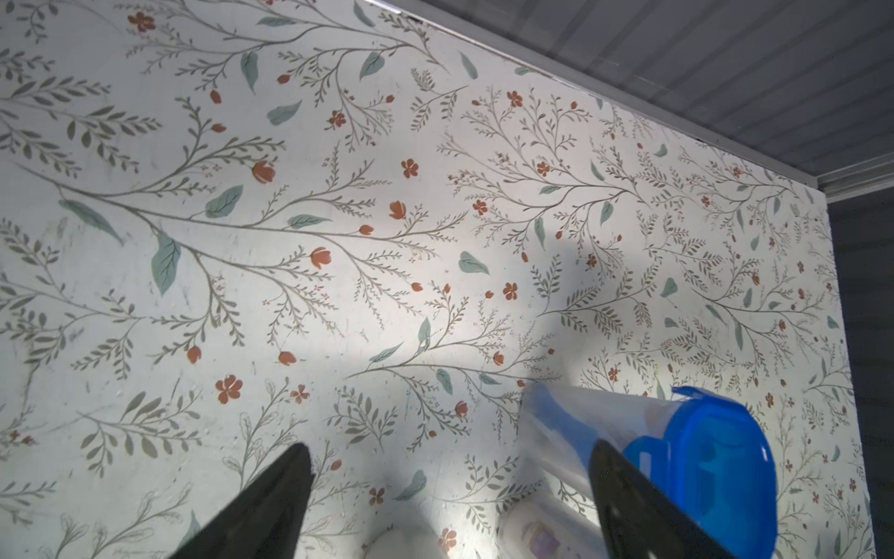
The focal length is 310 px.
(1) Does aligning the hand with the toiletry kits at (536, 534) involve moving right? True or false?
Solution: true
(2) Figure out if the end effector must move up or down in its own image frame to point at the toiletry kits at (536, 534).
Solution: down
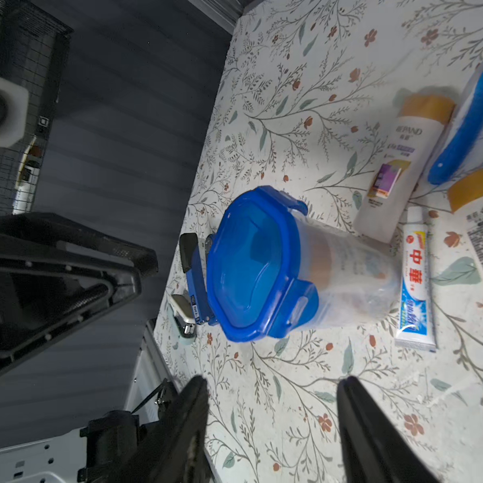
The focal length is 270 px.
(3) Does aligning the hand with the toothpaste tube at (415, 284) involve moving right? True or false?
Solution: true
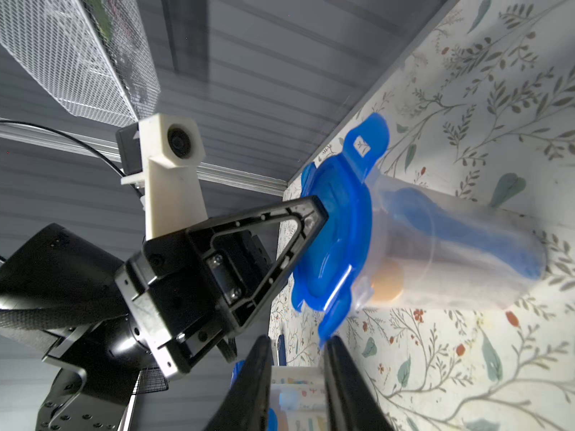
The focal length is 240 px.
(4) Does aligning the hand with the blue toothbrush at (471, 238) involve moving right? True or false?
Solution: true
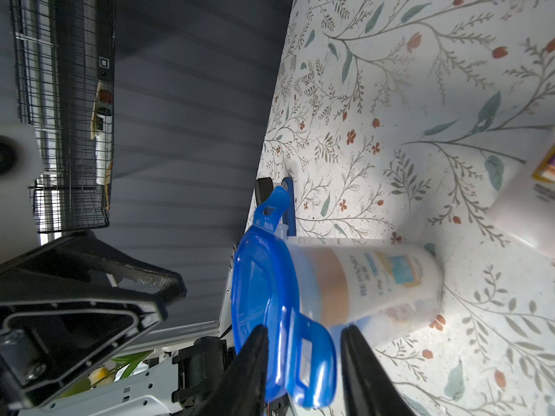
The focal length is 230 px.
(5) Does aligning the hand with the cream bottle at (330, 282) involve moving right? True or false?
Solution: true
